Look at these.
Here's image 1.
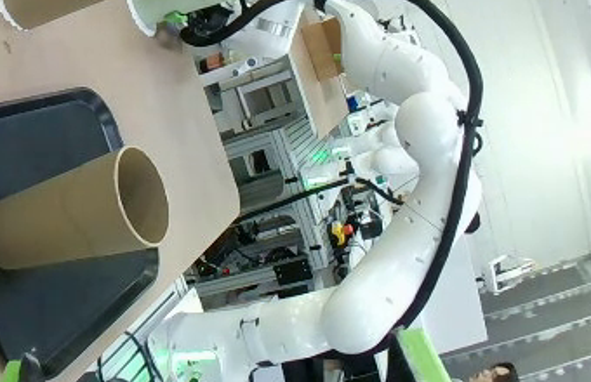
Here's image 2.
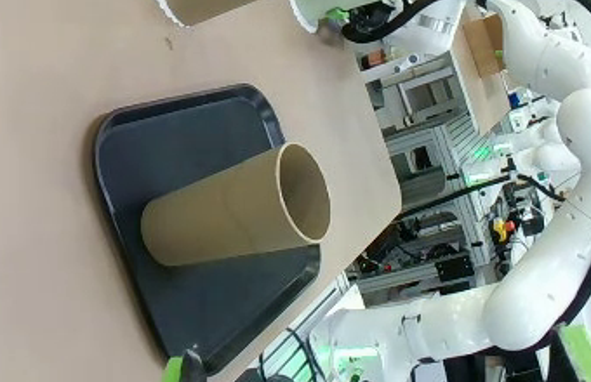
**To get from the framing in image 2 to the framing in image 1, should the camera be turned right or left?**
Right

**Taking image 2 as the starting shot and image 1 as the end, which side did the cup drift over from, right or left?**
Right

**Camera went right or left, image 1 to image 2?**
Left

